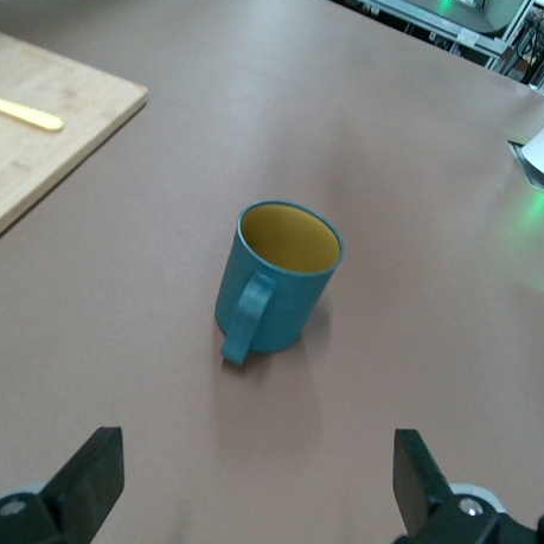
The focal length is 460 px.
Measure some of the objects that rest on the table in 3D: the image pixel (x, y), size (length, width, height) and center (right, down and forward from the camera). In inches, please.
1. teal mug: [282, 256]; [4.1, 3.3, 3.7]; [-0.2, 0.4, 14.2] in

